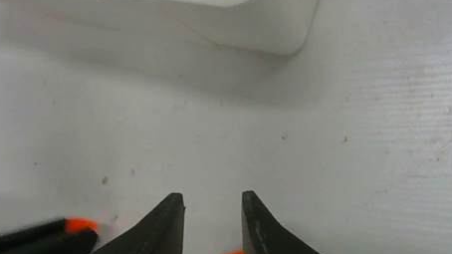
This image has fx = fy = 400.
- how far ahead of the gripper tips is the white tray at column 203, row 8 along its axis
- Close to 5.5 centimetres.
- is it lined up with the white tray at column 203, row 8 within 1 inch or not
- No
